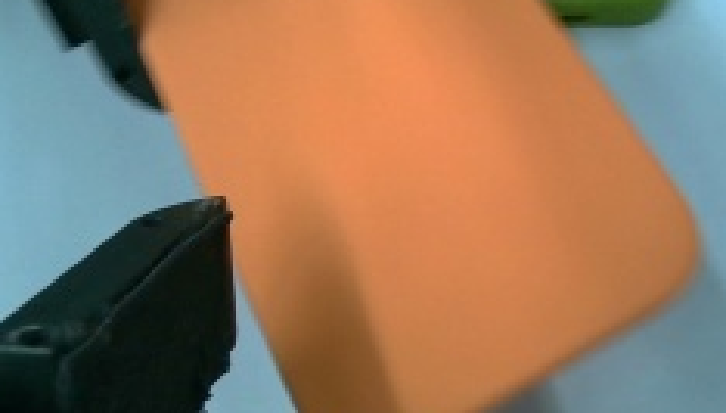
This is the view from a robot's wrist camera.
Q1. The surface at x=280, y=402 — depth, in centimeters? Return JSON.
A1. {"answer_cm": 18.2}

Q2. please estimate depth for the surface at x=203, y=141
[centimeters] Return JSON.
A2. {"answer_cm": 12.8}

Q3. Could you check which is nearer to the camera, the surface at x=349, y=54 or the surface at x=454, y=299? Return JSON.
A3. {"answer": "surface at x=454, y=299"}

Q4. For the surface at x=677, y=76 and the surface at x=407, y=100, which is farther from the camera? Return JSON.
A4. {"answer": "surface at x=677, y=76"}

